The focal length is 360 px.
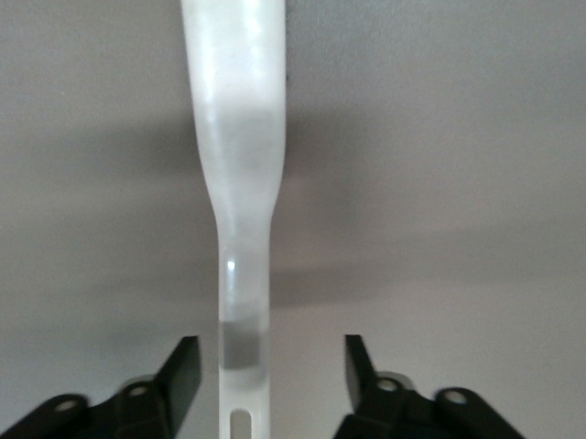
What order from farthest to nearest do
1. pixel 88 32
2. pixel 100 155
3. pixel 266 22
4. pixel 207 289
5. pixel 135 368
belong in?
pixel 135 368, pixel 207 289, pixel 100 155, pixel 88 32, pixel 266 22

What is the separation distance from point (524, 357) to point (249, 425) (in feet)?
0.655

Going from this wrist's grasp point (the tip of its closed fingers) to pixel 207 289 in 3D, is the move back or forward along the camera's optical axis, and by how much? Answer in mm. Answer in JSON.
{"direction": "forward", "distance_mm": 72}

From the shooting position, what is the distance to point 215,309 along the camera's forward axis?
9.55 inches

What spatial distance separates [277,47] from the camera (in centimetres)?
15.2

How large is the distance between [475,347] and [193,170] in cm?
22.4

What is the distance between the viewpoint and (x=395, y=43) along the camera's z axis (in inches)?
6.81

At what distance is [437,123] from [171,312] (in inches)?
8.12

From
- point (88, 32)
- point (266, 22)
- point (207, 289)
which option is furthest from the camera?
point (207, 289)

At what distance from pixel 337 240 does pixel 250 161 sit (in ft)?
0.272

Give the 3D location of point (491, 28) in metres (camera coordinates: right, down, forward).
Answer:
(0.094, -0.093, 0.169)

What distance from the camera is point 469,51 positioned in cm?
17.3

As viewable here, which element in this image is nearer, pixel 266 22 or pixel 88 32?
pixel 266 22

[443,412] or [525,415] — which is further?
[525,415]

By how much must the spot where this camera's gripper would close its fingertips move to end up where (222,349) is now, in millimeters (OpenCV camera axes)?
(-25, 5, 13)

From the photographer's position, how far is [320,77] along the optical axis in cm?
18.1

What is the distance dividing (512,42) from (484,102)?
0.029m

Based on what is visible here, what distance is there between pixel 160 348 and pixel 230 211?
0.150 m

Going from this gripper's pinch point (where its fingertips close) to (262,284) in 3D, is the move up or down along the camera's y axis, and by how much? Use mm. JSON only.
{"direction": "up", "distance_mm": 27}

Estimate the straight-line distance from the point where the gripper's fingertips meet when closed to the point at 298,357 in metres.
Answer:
0.102

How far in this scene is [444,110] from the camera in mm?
185

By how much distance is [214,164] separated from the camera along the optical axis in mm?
162

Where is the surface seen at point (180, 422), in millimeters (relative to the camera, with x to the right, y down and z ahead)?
(-42, 75, 130)

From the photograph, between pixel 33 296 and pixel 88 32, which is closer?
pixel 88 32

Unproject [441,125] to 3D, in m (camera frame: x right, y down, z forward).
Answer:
(0.078, -0.051, 0.188)

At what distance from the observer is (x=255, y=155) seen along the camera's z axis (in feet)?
0.530

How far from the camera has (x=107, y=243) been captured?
22.5 cm
